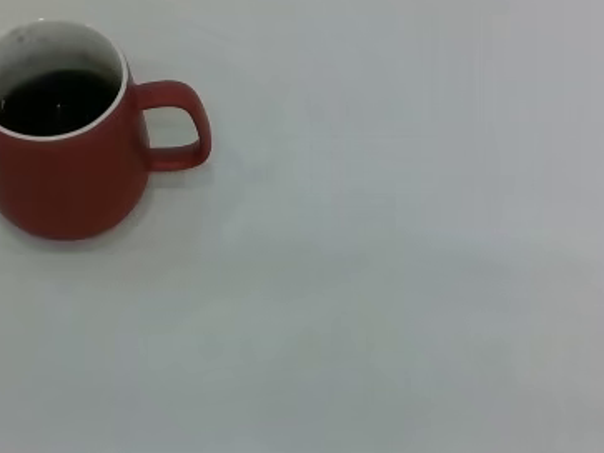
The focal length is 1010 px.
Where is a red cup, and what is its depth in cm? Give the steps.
Position in the image: (65, 142)
Edges: (10, 32), (135, 205)
Size in the image = sqrt((135 - 10)^2 + (205 - 32)^2) = 213 px
Actual size: about 11.2 cm
Distance from the camera = focal length * actual size / size in the image = 1010 * 11.2 / 213 = 53.1 cm
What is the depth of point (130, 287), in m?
0.551
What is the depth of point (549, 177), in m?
0.587
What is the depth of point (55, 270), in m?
0.557
